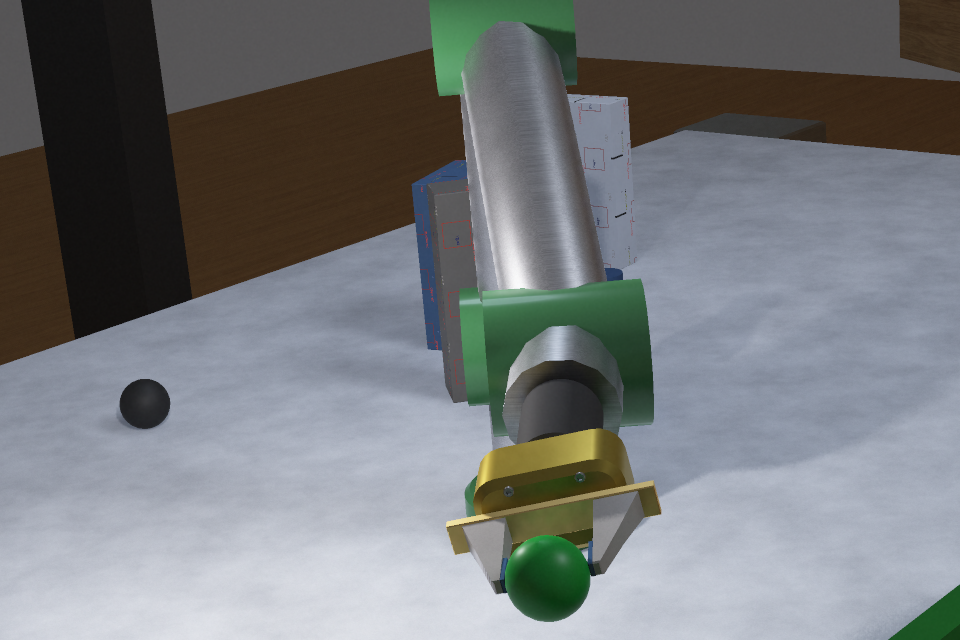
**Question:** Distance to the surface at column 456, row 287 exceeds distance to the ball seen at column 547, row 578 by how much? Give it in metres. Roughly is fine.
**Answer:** About 0.7 metres further away.

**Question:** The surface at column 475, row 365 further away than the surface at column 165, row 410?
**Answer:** No.

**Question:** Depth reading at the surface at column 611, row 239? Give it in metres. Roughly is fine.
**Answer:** The depth is 1.9 metres.

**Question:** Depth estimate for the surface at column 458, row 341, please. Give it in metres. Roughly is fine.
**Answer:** The surface at column 458, row 341 sits about 1.5 metres away.

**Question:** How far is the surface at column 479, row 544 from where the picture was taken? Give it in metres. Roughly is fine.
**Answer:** It's 0.8 metres away.

